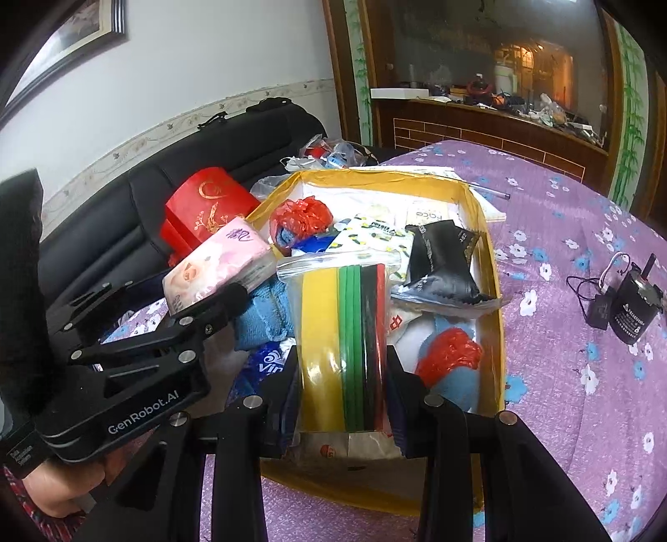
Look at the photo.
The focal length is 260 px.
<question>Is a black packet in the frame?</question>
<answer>yes</answer>
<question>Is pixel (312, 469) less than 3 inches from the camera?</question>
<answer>no</answer>
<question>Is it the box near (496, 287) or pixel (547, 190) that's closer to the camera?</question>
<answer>box near (496, 287)</answer>
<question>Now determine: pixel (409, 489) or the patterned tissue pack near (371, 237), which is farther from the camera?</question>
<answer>patterned tissue pack near (371, 237)</answer>
